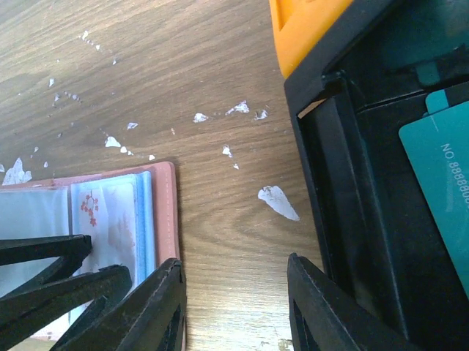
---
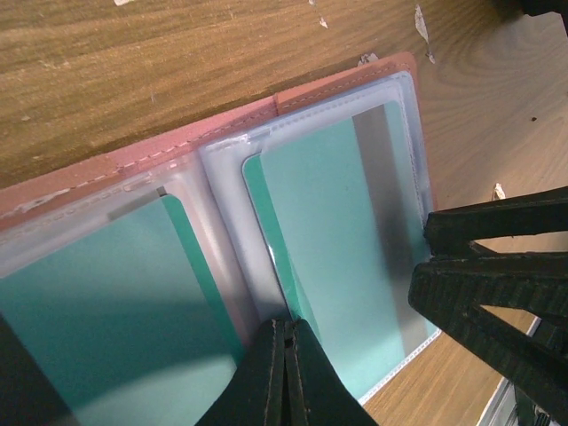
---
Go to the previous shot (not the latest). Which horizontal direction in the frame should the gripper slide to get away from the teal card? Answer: left
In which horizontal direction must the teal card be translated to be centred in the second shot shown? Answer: right
